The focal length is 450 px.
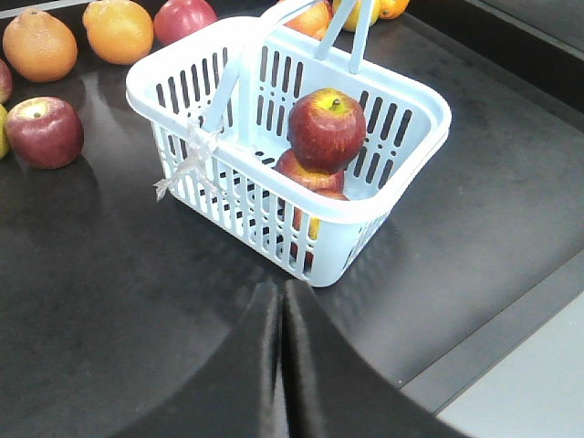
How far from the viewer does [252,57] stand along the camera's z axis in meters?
0.30

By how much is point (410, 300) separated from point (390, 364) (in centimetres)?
7.0

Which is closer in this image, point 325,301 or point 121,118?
point 325,301

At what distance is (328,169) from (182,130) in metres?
0.14

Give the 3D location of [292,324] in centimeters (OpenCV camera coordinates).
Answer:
(0.4, 2.5, 9.3)

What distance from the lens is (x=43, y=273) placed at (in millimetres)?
435

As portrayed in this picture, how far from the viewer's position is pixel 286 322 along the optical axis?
9.6 cm

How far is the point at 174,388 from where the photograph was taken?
14.62 inches

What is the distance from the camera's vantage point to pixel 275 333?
3.52 inches

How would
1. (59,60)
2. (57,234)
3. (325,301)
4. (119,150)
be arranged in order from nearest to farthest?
1. (325,301)
2. (57,234)
3. (119,150)
4. (59,60)

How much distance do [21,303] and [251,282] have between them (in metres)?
0.21

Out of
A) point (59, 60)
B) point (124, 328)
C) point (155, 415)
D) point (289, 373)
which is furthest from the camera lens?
point (59, 60)

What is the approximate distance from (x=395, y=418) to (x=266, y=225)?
34.9 centimetres

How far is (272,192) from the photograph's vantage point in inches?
13.47

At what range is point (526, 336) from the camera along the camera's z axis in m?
0.35

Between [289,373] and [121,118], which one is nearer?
[289,373]

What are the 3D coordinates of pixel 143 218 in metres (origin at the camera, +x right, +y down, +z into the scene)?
(-0.140, 0.016, 0.488)

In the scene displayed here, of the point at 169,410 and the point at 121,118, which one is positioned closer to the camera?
the point at 169,410

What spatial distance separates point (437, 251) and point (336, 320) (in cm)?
14.4

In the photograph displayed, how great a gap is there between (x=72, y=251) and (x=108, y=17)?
34.8cm

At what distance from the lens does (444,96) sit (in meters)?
0.68

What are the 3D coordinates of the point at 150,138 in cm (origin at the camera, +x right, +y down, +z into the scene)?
(-15.6, -8.4, 57.5)

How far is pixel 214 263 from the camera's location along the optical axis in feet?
1.49
